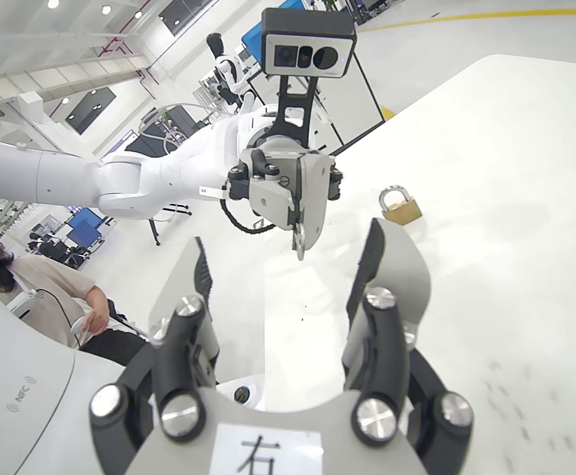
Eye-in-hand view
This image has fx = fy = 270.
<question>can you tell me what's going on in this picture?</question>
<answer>a robot gripper is open over a white table in a big bright workspace, with another white robot arm reaching in and a person sitting off to the left.</answer>
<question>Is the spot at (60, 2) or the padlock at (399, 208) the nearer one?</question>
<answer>Should be the padlock at (399, 208).</answer>
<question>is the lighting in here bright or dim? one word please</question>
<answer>bright</answer>
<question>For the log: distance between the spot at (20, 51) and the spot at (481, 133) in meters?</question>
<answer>Looks like 6.2 metres.</answer>
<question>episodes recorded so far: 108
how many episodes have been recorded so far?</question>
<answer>108 episodes</answer>
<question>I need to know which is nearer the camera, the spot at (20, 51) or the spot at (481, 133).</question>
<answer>The spot at (481, 133) sits closer.</answer>
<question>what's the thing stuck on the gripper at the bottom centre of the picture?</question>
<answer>it's a white label with a black character on it.</answer>
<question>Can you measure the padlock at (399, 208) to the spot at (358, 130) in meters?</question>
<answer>Approximately 1.8 metres.</answer>
